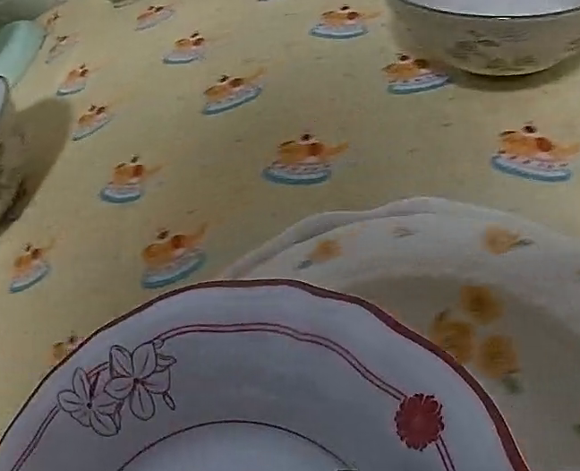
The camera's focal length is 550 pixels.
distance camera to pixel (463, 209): 19.4 cm
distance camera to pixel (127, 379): 14.9 cm
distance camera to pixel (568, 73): 26.4 cm
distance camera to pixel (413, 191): 25.1 cm
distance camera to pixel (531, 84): 26.7 cm
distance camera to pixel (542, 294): 16.4 cm
